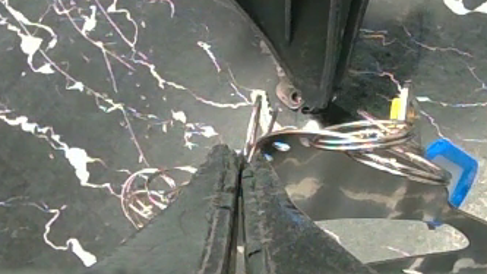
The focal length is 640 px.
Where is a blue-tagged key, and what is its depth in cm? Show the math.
Position in the image: (443, 151)
Opposite edges: (441, 139), (468, 191)
Span in the image = √((468 − 441)² + (191 − 139)²) = 59 px
Real span ≈ 2.6 cm
Depth = focal length × real span ÷ span in the image = 640 × 2.6 ÷ 59 = 28.2 cm
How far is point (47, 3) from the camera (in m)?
0.45
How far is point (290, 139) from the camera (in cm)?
31.8
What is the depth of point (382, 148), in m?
0.30
